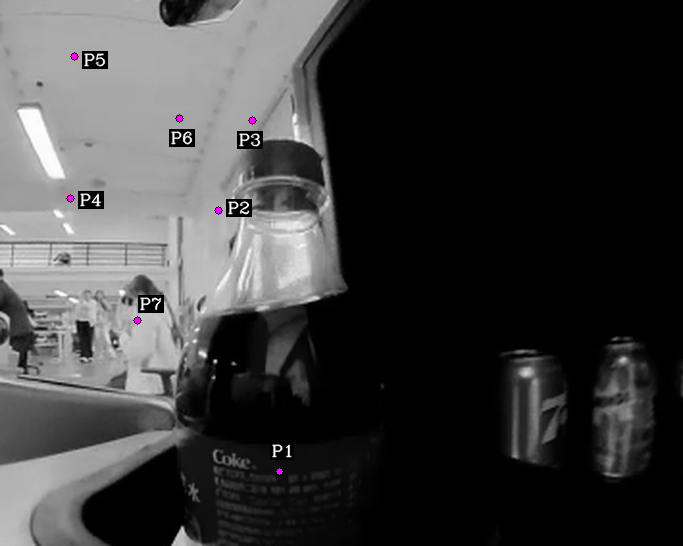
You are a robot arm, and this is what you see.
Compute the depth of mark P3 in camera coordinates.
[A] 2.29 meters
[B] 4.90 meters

[A] 2.29 meters

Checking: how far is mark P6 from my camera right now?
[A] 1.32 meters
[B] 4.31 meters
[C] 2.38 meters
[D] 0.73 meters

[C] 2.38 meters

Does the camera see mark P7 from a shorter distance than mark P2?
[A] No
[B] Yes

[B] Yes

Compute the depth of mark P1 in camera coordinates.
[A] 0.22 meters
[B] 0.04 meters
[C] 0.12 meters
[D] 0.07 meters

[D] 0.07 meters

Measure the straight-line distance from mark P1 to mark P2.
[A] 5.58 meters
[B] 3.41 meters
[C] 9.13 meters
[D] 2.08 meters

[B] 3.41 meters

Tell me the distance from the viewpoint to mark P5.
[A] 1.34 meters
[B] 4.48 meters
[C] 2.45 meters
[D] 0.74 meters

[A] 1.34 meters

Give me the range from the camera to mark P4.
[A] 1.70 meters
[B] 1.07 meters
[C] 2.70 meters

[C] 2.70 meters

